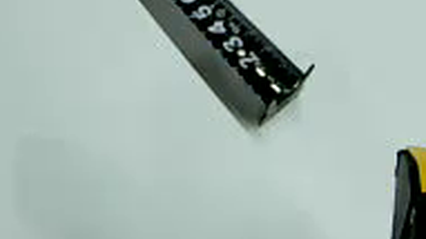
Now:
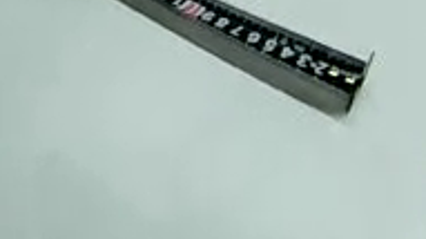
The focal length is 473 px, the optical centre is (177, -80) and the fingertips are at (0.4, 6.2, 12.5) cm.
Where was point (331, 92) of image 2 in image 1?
[248, 94]
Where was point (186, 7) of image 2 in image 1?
out of view
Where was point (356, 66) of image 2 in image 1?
[289, 73]
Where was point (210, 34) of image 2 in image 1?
out of view
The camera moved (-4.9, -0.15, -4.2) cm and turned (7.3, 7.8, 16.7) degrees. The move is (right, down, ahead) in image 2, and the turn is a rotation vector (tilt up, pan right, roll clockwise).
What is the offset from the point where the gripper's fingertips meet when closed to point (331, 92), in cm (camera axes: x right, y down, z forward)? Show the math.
In image 1: (248, 94)
Lens distortion: too large to triangulate
Estimated depth ≈ 21.0 cm
Right of the camera ≈ 7.4 cm
Down from the camera ≈ 8.4 cm
Offset = (right, down, depth) − fingertips = (7.4, 8.4, 21.0) − (0.4, 6.2, 12.5) = (7.0, 2.2, 8.5) cm
Would closing now pinch that exact spot? no
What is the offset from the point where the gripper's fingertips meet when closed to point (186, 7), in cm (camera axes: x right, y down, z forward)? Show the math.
In image 1: out of view, so can't triangulate
Estimated depth ≈ 26.2 cm
Right of the camera = (x − centre x) × depth / focal length = (186 − 177) × 26.2 / 473 = 0.5 cm
Down from the camera = (y − centre y) × depth / focal length = (7 − (-80)) × 26.2 / 473 = 4.8 cm
Offset = (right, down, depth) − fingertips = (0.5, 4.8, 26.2) − (0.4, 6.2, 12.5) = (0.1, -1.4, 13.7) cm
Would closing now pinch that exact spot? no
